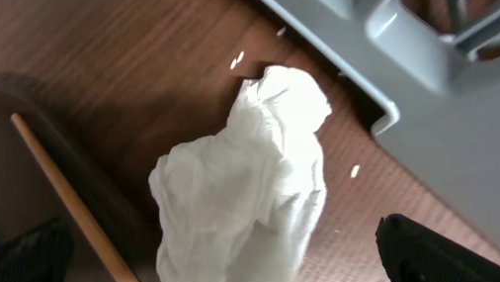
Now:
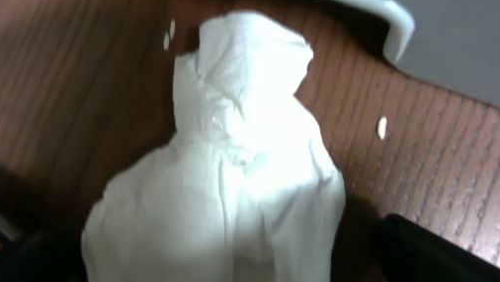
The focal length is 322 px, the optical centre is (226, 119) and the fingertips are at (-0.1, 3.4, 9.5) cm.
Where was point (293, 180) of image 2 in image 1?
[299, 184]
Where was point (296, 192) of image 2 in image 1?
[298, 192]
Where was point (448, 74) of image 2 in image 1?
[409, 156]
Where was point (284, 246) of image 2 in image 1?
[284, 223]
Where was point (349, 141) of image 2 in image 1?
[333, 172]
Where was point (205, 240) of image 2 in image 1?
[244, 202]
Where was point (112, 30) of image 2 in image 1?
[194, 38]
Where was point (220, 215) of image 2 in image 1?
[256, 189]
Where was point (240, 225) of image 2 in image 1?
[263, 200]
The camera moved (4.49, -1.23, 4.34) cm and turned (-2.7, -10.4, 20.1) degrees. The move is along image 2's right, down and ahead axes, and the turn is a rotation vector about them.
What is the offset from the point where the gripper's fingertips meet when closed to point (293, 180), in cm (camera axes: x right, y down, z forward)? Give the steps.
Match in image 1: (299, 184)
Lens distortion: small
With the camera's turn undone = (299, 184) rotated by (2.7, 10.4, -20.1) degrees = (379, 131)
Disparity in x = 379 − 293 = 86 px
Pixels from centre = 379 − 226 = 153 px
Depth = (focal length × move right − pixels from centre × move ahead) / disparity = (322 × 4.49 − 153 × 4.34) / 86 = (1445.78 − 664.02) / 86 = 781.76 / 86 = 9.1 cm
Right of the camera = (x − centre x) × depth / focal length = (293 − 226) × 9.1 / 322 = 1.9 cm
Down from the camera = (y − centre y) × depth / focal length = (180 − 119) × 9.1 / 322 = 1.7 cm
Offset = (right, down, depth) − fingertips = (1.9, 1.7, 9.1) − (-0.1, 3.4, 9.5) = (2.0, -1.7, -0.4) cm
Between the fingers? maybe
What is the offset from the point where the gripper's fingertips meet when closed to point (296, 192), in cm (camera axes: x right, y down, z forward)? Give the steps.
Match in image 1: (298, 192)
Lens distortion: small
With the camera's turn undone = (298, 192) rotated by (2.7, 10.4, -20.1) degrees = (381, 139)
Disparity in x = 381 − 296 = 85 px
Pixels from centre = 381 − 226 = 155 px
Depth = (focal length × move right − pixels from centre × move ahead) / disparity = (322 × 4.49 − 155 × 4.34) / 85 = (1445.78 − 672.7) / 85 = 773.08 / 85 = 9.1 cm
Right of the camera = (x − centre x) × depth / focal length = (296 − 226) × 9.1 / 322 = 2.0 cm
Down from the camera = (y − centre y) × depth / focal length = (192 − 119) × 9.1 / 322 = 2.1 cm
Offset = (right, down, depth) − fingertips = (2.0, 2.1, 9.1) − (-0.1, 3.4, 9.5) = (2.1, -1.3, -0.4) cm
Between the fingers? maybe
